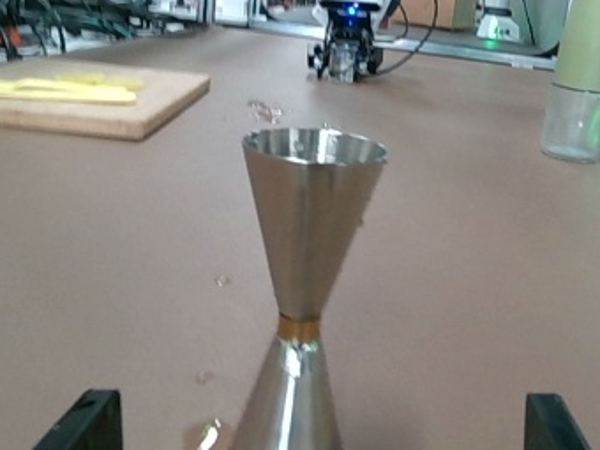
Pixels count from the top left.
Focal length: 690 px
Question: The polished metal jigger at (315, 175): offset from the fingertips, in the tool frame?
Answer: left: 0.6 cm, then up: 5.1 cm, then forward: 4.0 cm

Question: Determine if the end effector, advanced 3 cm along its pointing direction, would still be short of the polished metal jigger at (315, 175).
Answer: yes

